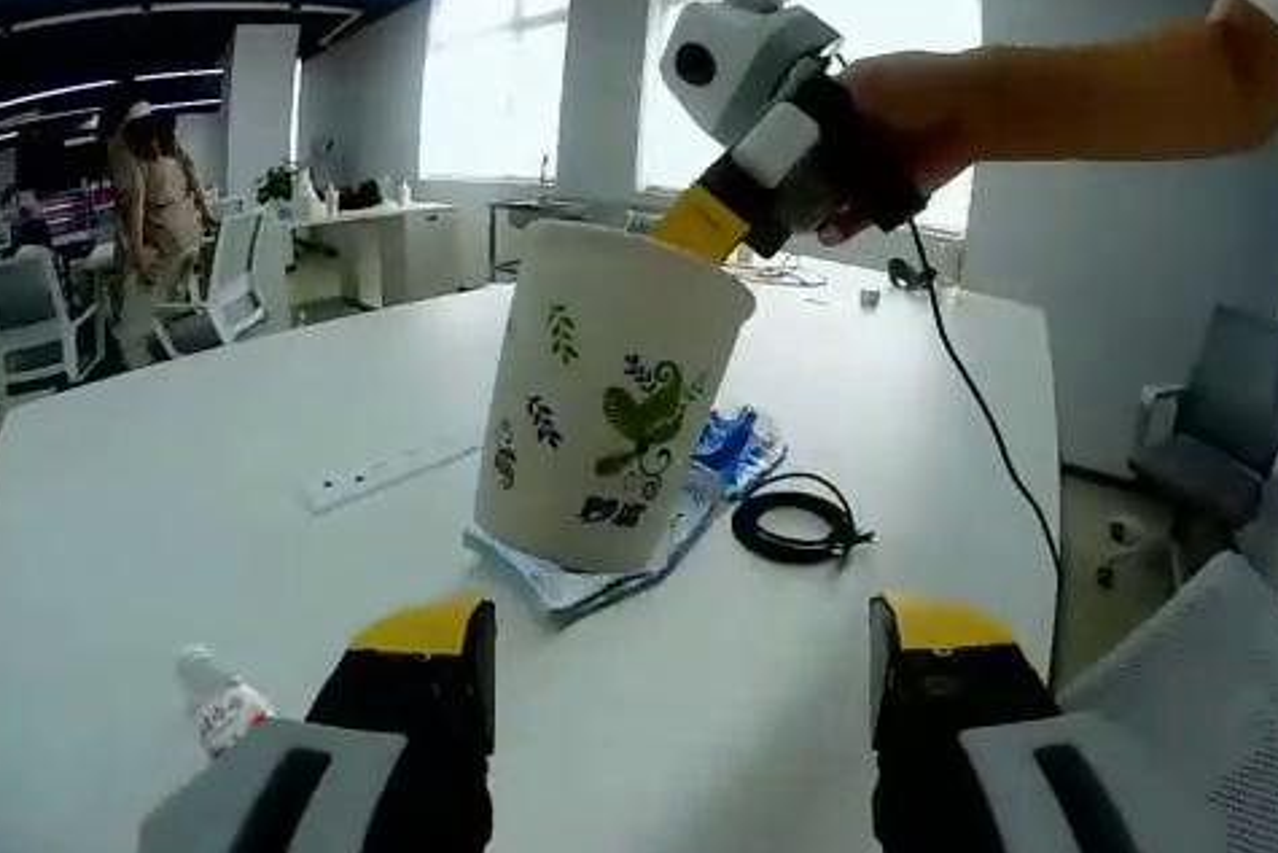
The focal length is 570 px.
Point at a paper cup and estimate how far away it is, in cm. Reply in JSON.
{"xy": [622, 326], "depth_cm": 12.9}
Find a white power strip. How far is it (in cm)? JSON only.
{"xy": [329, 488], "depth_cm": 45.6}
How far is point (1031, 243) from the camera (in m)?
1.99
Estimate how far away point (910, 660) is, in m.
0.08
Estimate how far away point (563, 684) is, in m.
0.30
